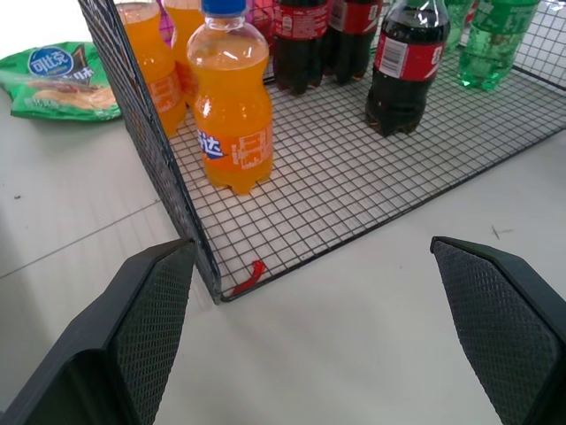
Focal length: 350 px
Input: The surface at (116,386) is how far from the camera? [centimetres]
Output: 6.1 cm.
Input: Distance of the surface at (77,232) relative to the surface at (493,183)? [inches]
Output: 14.4 in.
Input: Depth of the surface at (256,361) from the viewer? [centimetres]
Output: 21.1 cm.
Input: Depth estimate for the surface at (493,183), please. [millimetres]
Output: 315 mm.
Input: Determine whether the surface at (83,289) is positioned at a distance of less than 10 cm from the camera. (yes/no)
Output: No.
